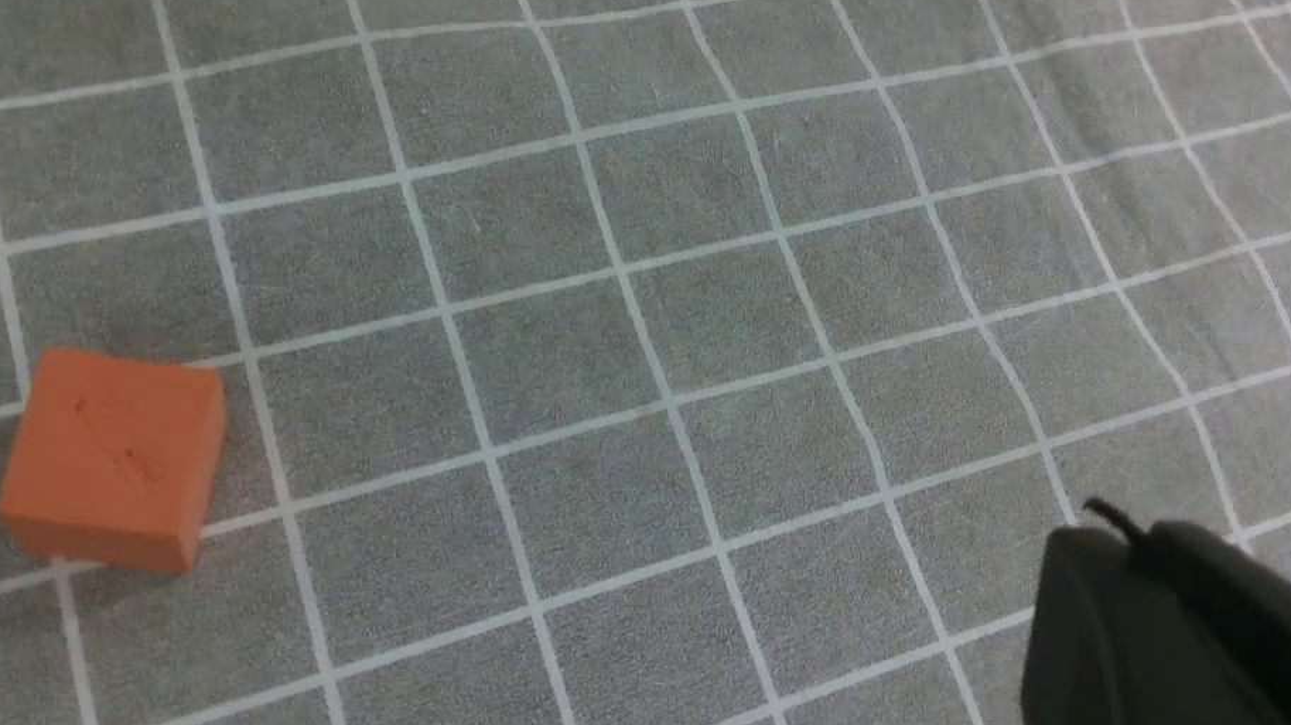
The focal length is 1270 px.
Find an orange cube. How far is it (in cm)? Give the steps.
Pixel: (115, 457)
Endpoints: (96, 563), (127, 359)
Span in pixels = √((127 − 96)² + (563 − 359)²) = 206 px
Actual span ≈ 4.5 cm
Depth = focal length × actual span / span in pixels = 1270 × 4.5 / 206 = 27.7 cm
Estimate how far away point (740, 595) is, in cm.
31.3
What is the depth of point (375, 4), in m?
0.36
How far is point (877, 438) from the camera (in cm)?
34.0
